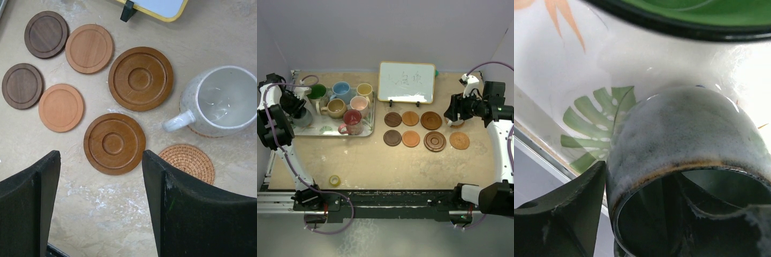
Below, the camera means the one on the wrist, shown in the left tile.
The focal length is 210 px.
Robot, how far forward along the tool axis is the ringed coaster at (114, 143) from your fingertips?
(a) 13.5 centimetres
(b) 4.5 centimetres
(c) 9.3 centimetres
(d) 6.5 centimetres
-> (a) 13.5 centimetres
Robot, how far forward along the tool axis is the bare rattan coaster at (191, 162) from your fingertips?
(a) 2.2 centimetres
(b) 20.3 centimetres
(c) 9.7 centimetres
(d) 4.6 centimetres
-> (c) 9.7 centimetres
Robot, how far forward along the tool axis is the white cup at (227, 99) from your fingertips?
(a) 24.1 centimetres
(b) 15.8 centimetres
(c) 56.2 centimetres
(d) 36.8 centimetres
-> (b) 15.8 centimetres
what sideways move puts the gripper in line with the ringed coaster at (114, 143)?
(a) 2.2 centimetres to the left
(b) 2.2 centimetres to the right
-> (b) 2.2 centimetres to the right
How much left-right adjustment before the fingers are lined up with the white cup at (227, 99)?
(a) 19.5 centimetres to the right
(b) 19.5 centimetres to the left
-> (a) 19.5 centimetres to the right
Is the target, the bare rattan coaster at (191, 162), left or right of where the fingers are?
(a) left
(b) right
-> (b) right
